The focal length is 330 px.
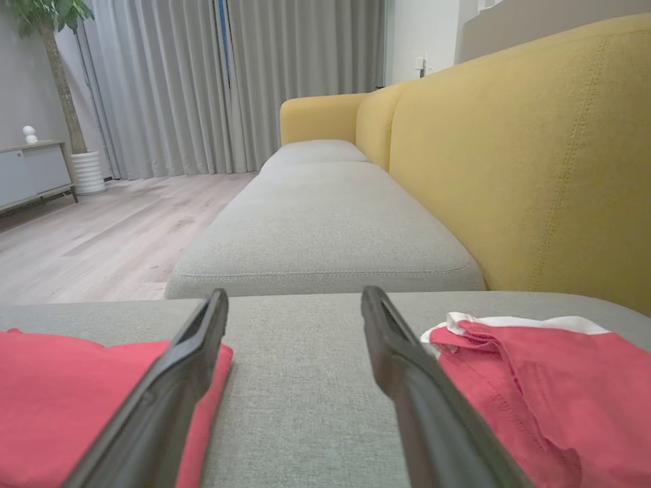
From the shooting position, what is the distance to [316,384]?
245mm

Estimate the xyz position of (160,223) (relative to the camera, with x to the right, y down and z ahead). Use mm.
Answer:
(-1010, -130, 1963)

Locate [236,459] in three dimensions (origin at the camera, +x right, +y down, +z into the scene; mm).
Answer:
(-53, 129, 185)

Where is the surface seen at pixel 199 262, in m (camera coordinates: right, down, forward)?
(-0.222, 0.032, 0.568)

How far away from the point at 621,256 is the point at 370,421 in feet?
1.53

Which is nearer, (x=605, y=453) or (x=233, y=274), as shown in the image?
(x=605, y=453)

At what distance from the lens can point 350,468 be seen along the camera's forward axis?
7.26 inches

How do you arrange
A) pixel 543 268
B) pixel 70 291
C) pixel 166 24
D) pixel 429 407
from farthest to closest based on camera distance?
pixel 166 24, pixel 70 291, pixel 543 268, pixel 429 407

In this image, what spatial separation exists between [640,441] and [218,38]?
384.7 cm

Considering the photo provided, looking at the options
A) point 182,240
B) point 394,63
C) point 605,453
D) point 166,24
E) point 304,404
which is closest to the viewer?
point 605,453

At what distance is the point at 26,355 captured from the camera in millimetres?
205

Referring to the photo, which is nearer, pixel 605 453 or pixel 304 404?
pixel 605 453

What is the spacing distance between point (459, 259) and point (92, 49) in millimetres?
4080

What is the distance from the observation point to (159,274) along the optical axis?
4.258 feet

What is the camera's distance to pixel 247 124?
3.47m

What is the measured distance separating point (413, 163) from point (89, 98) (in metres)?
3.67

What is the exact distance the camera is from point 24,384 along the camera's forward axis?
18.8cm

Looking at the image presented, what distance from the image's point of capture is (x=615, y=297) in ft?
1.64

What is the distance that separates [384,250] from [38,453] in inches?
19.87

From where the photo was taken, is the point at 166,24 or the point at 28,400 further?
the point at 166,24

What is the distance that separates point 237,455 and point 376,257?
1.354ft

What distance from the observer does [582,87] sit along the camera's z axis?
44.8cm

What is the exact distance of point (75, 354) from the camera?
0.21 metres
